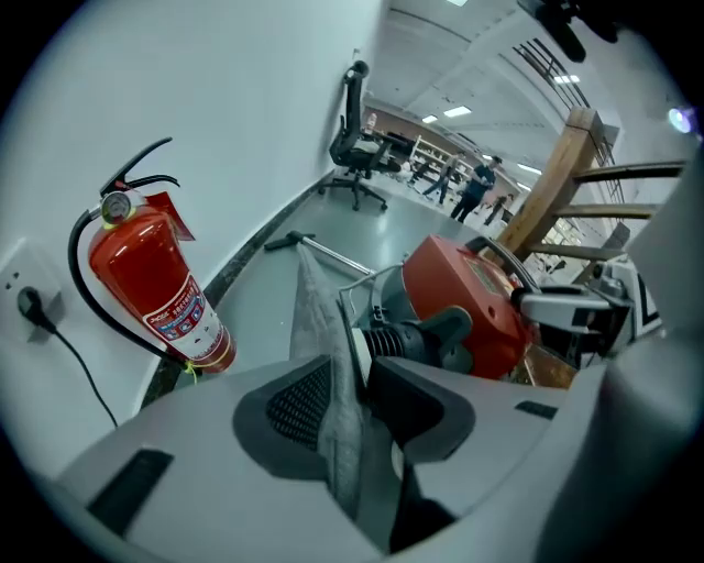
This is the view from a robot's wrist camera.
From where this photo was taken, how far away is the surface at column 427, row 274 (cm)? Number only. 18.2
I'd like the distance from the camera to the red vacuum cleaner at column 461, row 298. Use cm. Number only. 13.8
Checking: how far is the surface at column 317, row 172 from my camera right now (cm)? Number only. 127.7
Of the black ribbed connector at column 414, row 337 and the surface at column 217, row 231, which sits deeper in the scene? surface at column 217, row 231
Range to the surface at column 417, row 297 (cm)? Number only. 18.6
